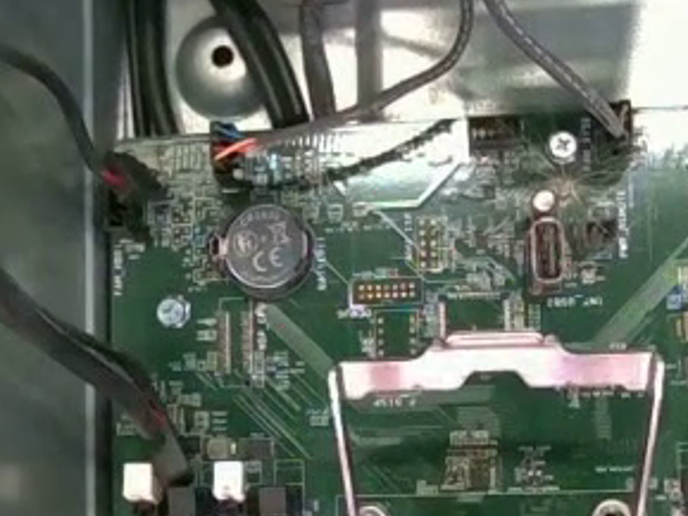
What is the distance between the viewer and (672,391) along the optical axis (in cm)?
21.3

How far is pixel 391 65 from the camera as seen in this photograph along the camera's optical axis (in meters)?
0.250

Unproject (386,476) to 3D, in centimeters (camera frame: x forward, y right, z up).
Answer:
(21.8, 1.0, -5.1)

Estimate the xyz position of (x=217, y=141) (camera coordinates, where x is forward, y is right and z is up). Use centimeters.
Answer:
(21.9, -2.8, 2.6)

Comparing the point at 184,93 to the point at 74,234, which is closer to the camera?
the point at 74,234

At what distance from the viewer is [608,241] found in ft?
0.714

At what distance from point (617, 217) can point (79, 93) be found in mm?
130

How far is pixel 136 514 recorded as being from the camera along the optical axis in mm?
210

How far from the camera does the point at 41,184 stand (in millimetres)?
208

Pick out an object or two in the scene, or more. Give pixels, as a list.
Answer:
- thin silver metal cpu cover [503, 374]

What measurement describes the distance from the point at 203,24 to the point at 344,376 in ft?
0.408

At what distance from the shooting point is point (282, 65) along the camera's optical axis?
25.0 centimetres

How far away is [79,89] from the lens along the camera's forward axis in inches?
9.13

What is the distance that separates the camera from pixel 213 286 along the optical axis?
23.1cm

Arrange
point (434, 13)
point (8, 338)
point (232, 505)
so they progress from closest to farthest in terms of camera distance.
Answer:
point (8, 338) → point (232, 505) → point (434, 13)

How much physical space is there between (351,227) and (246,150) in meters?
0.032

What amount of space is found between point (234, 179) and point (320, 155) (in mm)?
22
